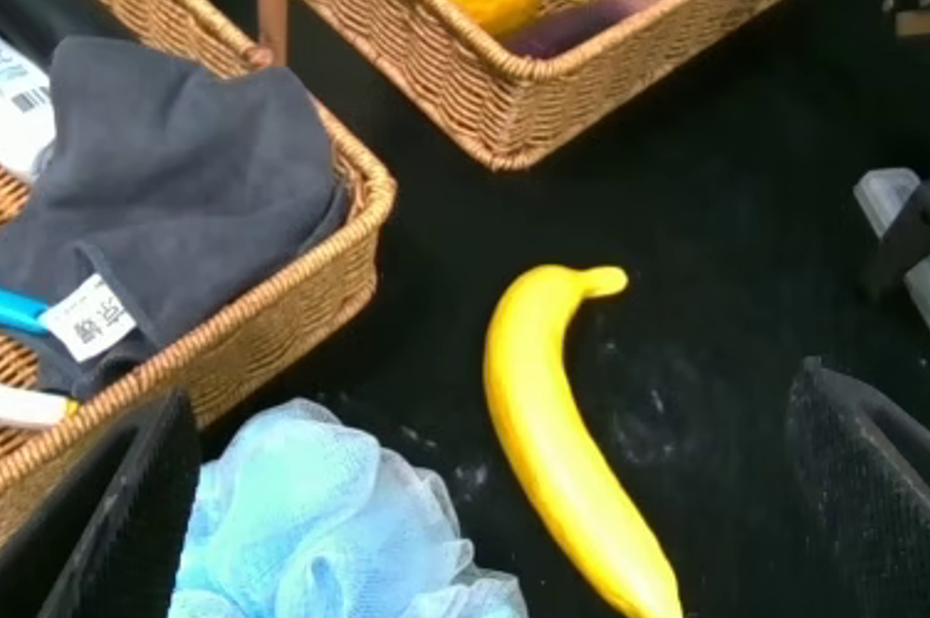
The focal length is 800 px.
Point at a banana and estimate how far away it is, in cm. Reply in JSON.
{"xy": [594, 520], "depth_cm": 33.2}
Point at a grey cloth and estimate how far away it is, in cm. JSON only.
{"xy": [186, 196], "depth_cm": 33.9}
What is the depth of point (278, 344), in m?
0.34
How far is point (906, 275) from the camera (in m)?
0.45
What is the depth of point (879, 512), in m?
0.10
